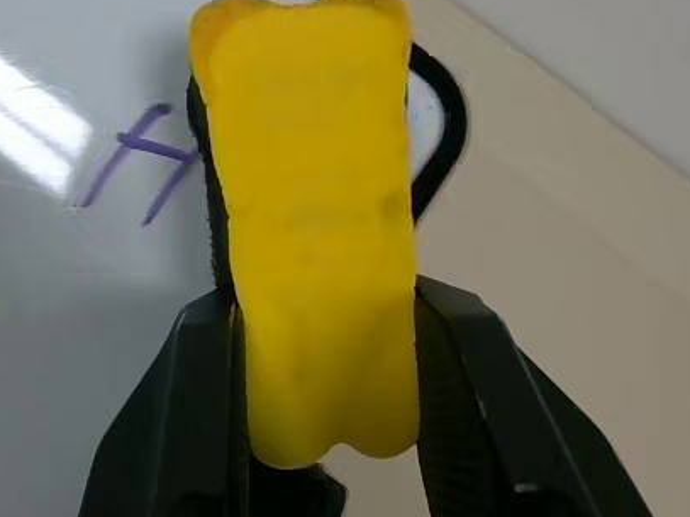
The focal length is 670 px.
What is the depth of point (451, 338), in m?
0.081
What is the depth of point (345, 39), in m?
0.095
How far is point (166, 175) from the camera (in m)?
0.130
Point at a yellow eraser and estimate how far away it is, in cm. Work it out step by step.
Pixel: (302, 83)
Opposite edges: (298, 5), (331, 446)
Size in pixels = √((331 − 298)² + (446 − 5)²) = 442 px
Physical size ≈ 6.5 cm
Depth = focal length × physical size ÷ size in pixels = 670 × 6.5 ÷ 442 = 9.9 cm
